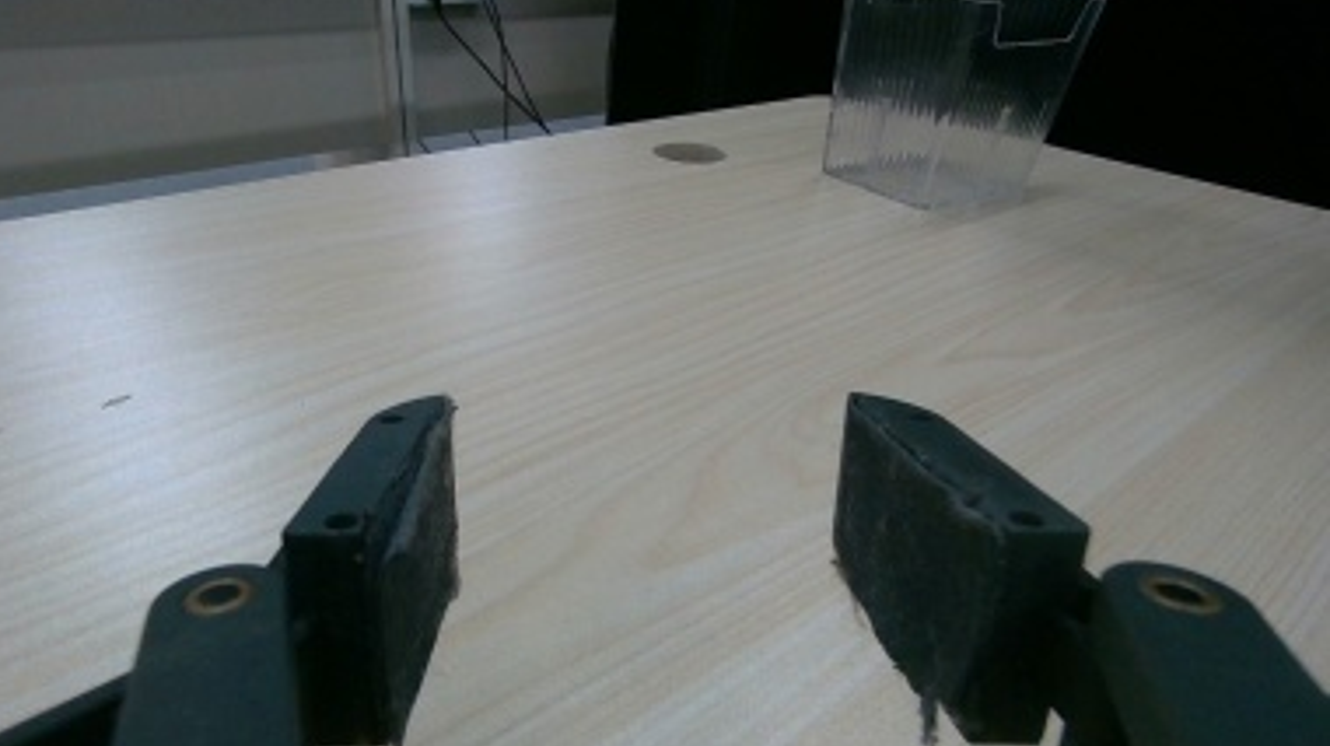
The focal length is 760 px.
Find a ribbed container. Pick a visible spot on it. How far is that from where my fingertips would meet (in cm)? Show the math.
Where the fingertips would meet: pixel (653, 447), depth ~ 11.4 cm
Ribbed container: pixel (960, 43), depth ~ 37.1 cm
Forward = object depth - fingertip depth = 37.1 - 11.4 = 25.7 cm
Right of the fingertips ~ 17.3 cm
Down from the fingertips ~ -18.1 cm
Distance = sqrt(forward**2 + right**2 + down**2) = sqrt(25.7**2 + 17.3**2 + (-18.1)**2) = 35.9 cm
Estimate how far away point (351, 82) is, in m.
1.400
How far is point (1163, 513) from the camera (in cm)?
21.5
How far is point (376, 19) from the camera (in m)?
1.385
